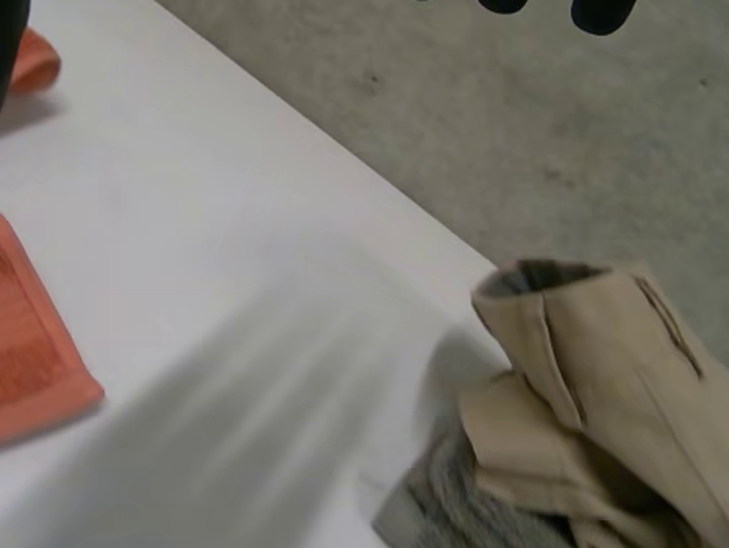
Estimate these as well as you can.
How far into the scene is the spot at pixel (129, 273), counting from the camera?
around 33.8 centimetres

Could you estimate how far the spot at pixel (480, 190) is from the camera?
around 66.3 centimetres

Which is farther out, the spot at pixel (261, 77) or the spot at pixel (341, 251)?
the spot at pixel (261, 77)

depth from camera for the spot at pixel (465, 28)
around 61.3 centimetres

